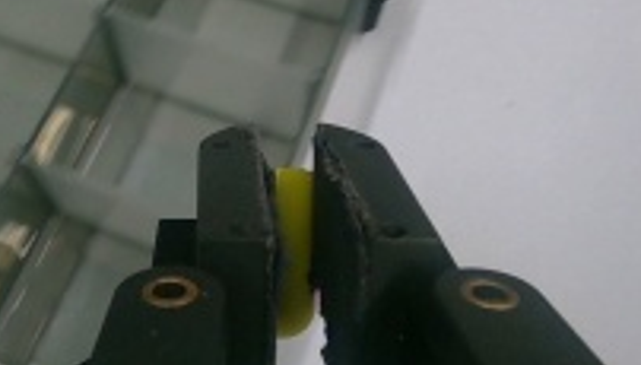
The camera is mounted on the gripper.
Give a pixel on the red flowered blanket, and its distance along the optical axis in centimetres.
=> no red flowered blanket in view
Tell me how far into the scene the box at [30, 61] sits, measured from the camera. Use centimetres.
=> 22.0
